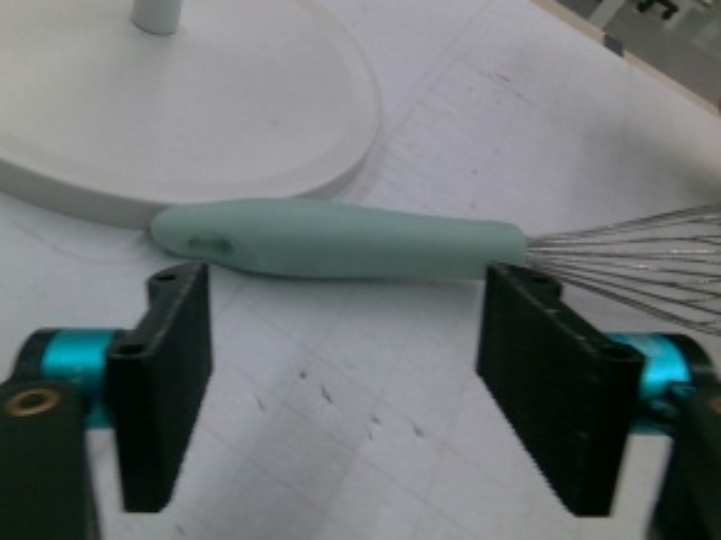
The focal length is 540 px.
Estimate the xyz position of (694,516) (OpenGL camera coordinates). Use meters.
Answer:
(0.038, -0.029, -0.066)

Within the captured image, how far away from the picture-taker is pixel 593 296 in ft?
0.82

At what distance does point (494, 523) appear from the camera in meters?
0.16

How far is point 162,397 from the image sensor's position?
7.1cm

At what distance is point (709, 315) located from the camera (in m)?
0.28

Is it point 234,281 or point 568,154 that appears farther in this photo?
point 568,154

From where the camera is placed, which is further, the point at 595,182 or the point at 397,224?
the point at 595,182

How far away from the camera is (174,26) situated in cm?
21.4

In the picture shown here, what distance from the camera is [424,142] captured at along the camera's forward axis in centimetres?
26.9

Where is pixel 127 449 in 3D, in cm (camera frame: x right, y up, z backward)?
(-3.2, -2.5, -7.0)

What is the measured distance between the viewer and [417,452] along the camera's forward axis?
0.530 ft

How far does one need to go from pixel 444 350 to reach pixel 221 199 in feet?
0.30

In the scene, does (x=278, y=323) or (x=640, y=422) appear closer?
(x=640, y=422)

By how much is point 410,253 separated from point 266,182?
0.06 metres

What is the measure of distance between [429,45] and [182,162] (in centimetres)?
22.1

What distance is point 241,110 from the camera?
20.6cm

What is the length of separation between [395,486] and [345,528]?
2.0cm

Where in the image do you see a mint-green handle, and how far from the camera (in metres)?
(353, 241), 0.174 metres
